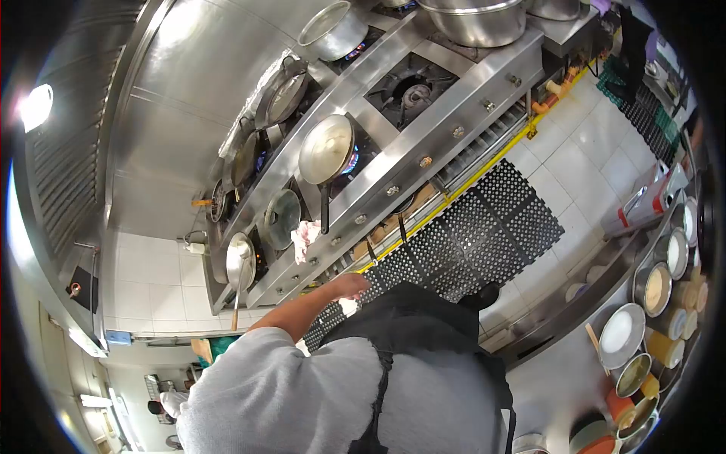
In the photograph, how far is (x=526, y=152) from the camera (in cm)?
111.3

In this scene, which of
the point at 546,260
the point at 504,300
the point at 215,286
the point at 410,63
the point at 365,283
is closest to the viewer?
the point at 365,283

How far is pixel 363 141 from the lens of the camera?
87.5 centimetres

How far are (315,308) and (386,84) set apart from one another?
85.8 cm

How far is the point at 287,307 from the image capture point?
0.413m

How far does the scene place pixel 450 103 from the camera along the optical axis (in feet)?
2.327

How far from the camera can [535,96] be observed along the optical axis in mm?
905

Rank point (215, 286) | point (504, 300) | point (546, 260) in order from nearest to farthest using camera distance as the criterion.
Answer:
point (546, 260), point (504, 300), point (215, 286)

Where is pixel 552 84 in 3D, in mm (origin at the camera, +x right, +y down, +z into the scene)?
(1155, -834, 848)

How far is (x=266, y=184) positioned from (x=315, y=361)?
122.2 centimetres

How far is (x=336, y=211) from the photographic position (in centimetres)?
89.7

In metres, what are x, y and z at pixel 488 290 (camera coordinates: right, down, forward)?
(0.728, 0.392, 1.153)

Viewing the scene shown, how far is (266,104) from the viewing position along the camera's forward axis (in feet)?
3.444

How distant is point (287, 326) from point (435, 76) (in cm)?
91.3

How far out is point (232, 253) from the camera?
123.1 cm

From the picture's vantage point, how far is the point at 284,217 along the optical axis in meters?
1.078

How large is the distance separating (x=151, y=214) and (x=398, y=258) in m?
2.082

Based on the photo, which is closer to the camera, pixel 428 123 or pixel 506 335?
pixel 428 123

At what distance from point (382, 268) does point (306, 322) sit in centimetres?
120.8

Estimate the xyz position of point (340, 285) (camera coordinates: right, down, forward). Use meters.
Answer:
(-0.056, 0.168, 0.601)

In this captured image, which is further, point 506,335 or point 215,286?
point 215,286

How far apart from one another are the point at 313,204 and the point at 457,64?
93.7 cm

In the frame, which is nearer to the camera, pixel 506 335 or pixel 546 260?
pixel 506 335
